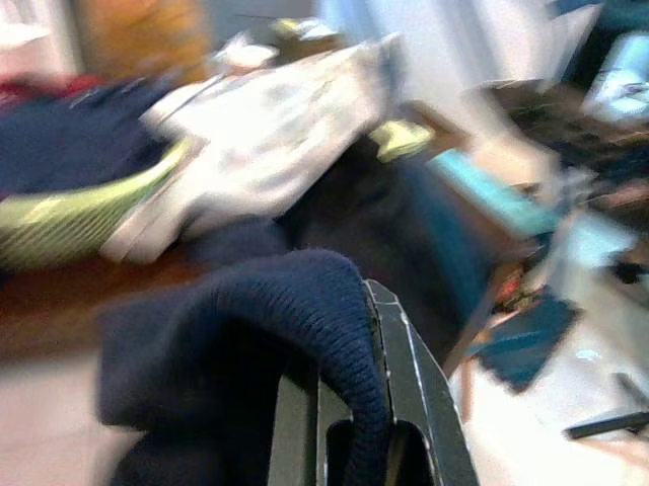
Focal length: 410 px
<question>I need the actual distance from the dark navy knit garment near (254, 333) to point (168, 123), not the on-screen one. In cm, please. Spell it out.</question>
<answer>forty-one centimetres</answer>
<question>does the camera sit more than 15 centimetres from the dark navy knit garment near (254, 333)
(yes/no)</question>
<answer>no</answer>
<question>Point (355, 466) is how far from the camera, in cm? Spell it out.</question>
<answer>six centimetres</answer>
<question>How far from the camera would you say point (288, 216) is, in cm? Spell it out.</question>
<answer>forty-six centimetres</answer>
